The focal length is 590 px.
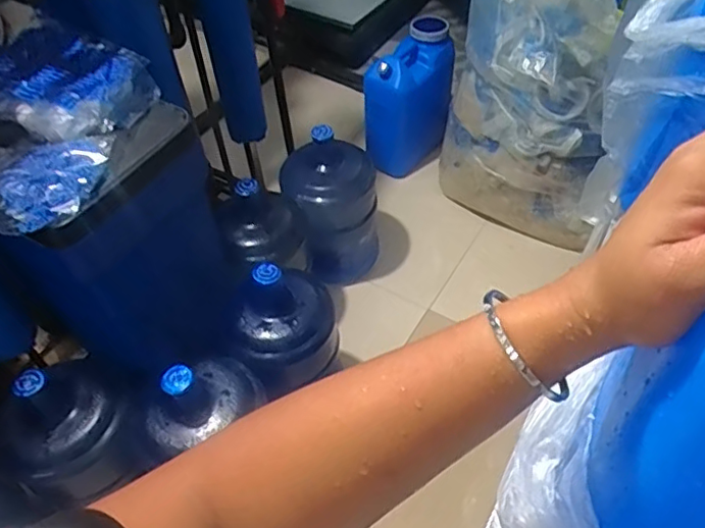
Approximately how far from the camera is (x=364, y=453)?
0.914ft

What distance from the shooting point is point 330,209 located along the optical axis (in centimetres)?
165.0

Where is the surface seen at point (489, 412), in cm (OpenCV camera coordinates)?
(6.5, 7.1, 28.1)

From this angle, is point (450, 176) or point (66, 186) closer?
point (66, 186)

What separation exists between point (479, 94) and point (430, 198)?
57.5 centimetres

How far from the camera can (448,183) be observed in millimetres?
1984

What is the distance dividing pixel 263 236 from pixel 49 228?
0.55m

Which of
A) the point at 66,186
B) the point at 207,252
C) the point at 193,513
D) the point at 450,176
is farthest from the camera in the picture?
the point at 450,176

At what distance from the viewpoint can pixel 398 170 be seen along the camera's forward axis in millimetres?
2073

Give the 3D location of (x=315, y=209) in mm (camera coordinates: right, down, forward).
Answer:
(-100, -149, 1625)

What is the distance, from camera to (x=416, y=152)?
205.2cm

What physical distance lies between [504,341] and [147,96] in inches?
37.76

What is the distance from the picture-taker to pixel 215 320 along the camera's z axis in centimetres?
141.7

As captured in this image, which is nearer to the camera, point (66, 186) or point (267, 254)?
point (66, 186)

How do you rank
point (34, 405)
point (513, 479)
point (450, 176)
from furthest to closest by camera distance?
point (450, 176) → point (34, 405) → point (513, 479)

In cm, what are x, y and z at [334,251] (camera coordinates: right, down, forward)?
(-5.2, -3.6, 168.6)

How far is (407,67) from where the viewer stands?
1.87 metres

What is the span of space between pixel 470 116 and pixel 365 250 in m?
0.50

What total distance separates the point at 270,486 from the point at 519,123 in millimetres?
1491

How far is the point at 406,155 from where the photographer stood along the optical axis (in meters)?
2.04

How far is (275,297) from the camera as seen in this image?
1.26 m

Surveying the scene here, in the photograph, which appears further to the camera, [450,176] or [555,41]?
[450,176]
